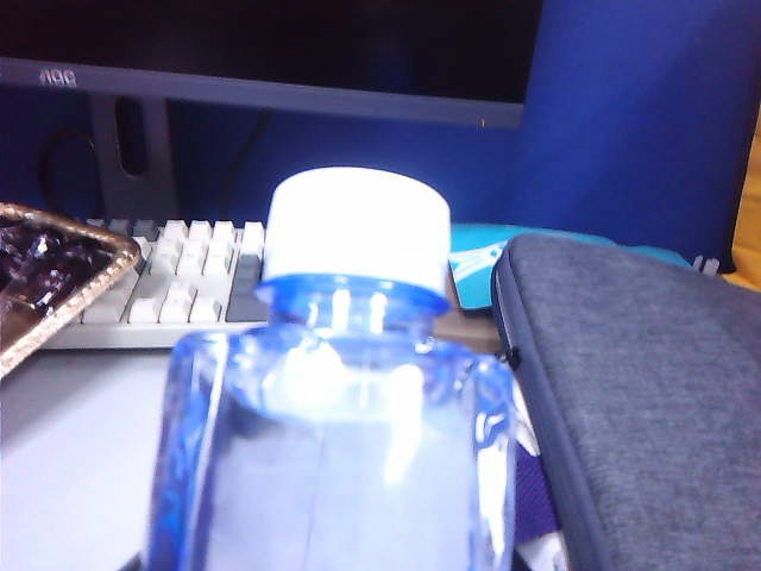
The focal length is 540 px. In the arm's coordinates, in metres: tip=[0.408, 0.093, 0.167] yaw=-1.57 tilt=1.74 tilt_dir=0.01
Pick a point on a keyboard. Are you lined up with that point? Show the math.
Keyboard: at (192, 284)
Going straight down, the gripper lands at: (336, 494)
Gap right in the picture ≈ -0.139 m
Gap up in the picture ≈ 0.303 m
Picture right, in the arm's axes = (cos(yaw), sin(yaw)) = (cos(-1.57), sin(-1.57)) = (0.001, -1.000)
Picture up, in the arm's axes = (-sin(yaw), cos(yaw)) = (1.000, 0.001)
Move = gap right · picture right + gap up · picture up = -0.139 · (0.001, -1.000) + 0.303 · (1.000, 0.001) = (0.303, 0.139) m
New position = tip + move = (0.408, 0.093) + (0.303, 0.139) = (0.711, 0.232) m
Distance to move = √(0.303² + 0.139²) = 0.333 m
Lined up (within 0.02 m)? 0.333 ≥ 0.02, so no
